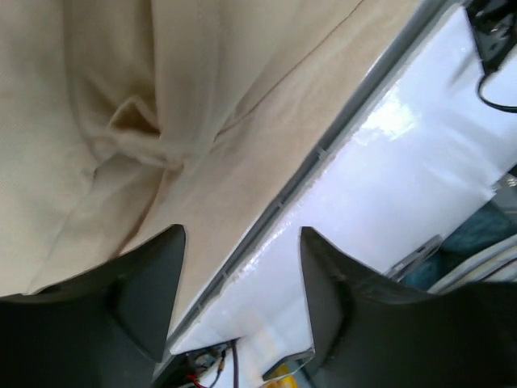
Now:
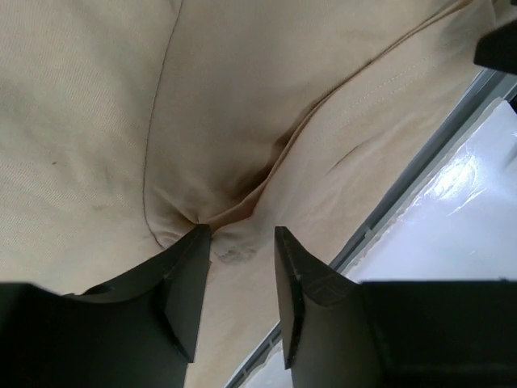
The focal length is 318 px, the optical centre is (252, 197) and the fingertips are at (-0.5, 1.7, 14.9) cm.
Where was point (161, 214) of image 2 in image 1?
[95, 108]
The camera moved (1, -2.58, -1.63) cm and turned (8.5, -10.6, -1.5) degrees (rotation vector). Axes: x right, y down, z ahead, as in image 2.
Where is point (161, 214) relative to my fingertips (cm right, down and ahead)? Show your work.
Same point in image 1: (95, 108)
Lens distortion: small
Without the rotation = (95, 108) rotated by (-8.5, 10.6, 1.5) degrees = (168, 159)
Parallax in y = 159 - 214 = -55 px
Pixels from centre = 159 - 197 = -38 px
Depth = (focal length · move down - pixels from centre · move ahead) / parallax = (318 · (-2.58) - (-38) · (-1.63)) / (-55) = (-820.44 - 61.94) / (-55) = -882.38 / (-55) = 16.0 cm
Right of the camera = (x - centre x) · depth / focal length = (161 - 252) · 16.0 / 318 = -4.6 cm
Down from the camera = (y - centre y) · depth / focal length = (214 - 197) · 16.0 / 318 = 0.9 cm
From the fingertips = (right, down, depth) - fingertips = (-4.6, 0.9, 16.0) - (-0.5, 1.7, 14.9) = (-4.1, -0.8, 1.1) cm
Between the fingers? maybe
